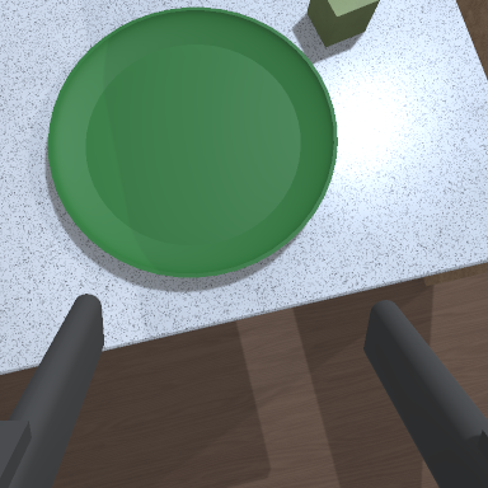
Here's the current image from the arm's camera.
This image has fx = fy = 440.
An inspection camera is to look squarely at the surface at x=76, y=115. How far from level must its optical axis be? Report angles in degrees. 68
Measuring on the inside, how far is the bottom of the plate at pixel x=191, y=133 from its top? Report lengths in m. 0.013
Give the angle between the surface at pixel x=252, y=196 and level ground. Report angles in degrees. 0
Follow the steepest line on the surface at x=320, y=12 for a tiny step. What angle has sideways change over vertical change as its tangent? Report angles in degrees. 0
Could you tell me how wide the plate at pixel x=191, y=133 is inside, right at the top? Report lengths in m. 0.245
